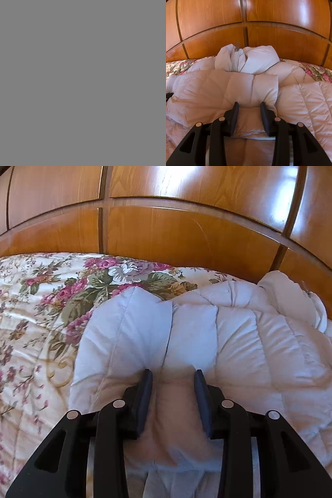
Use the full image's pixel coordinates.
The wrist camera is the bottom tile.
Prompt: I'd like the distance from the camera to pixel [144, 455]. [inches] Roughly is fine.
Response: 3 inches.

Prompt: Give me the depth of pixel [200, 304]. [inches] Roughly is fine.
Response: 7 inches.

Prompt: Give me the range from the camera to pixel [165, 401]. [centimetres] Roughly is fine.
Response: 11 centimetres.

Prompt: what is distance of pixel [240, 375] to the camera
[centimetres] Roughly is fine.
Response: 13 centimetres.

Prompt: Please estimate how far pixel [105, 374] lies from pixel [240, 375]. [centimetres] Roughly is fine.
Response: 11 centimetres.

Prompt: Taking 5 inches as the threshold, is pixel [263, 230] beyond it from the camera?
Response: Yes.

